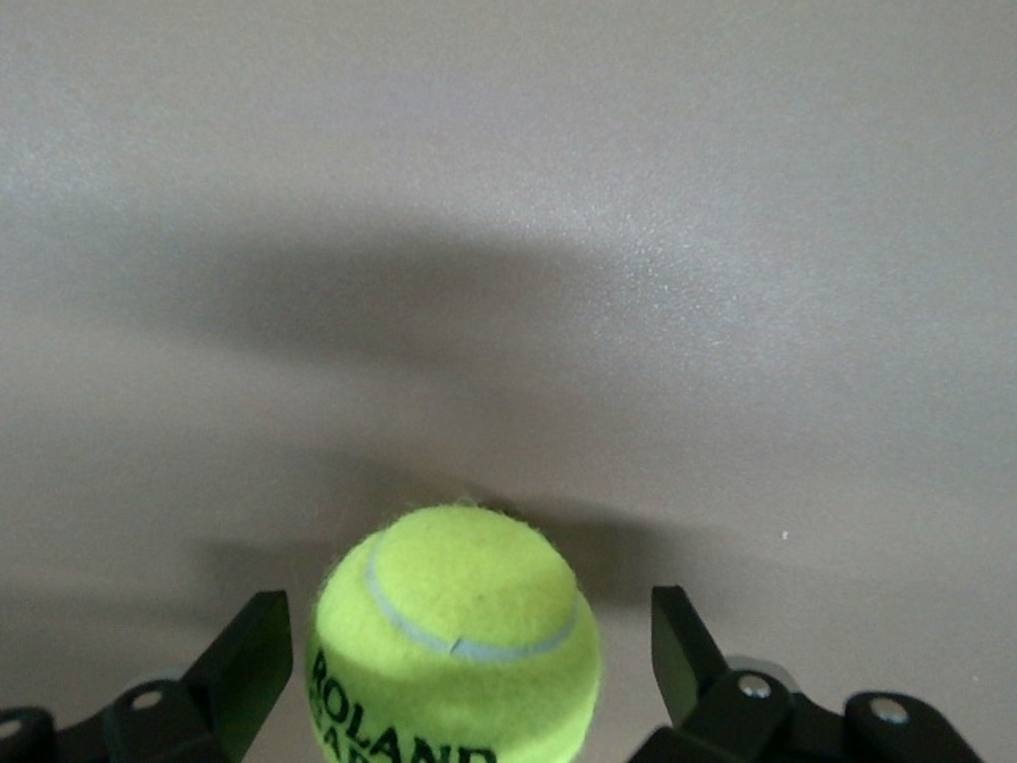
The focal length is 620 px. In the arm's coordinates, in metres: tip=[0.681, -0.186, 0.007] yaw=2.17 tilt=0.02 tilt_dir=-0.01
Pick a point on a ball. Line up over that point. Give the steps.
Ball: pixel (453, 647)
Spot straight below the gripper: (471, 607)
Offset right in the image ≈ 0.000 m
Offset up in the image ≈ 0.016 m (as if seen from straight overhead; perspective puts the point's pixel below the landing spot)
Image right, in the arm's axes = (cos(yaw), sin(yaw)) = (cos(2.17), sin(2.17)) = (-0.564, 0.826)
Image up, in the arm's axes = (-sin(yaw), cos(yaw)) = (-0.826, -0.564)
Move = offset right * image right + offset up * image up = 0.000 * (-0.564, 0.826) + 0.016 * (-0.826, -0.564) = (-0.013, -0.009) m
New position = tip + move = (0.681, -0.186) + (-0.013, -0.009) = (0.668, -0.195) m
Length of the move = sqrt((-0.013)^2 + (-0.009)^2) = 0.016 m
Already lined up (within 0.02 m)? 0.016 < 0.02, so yes
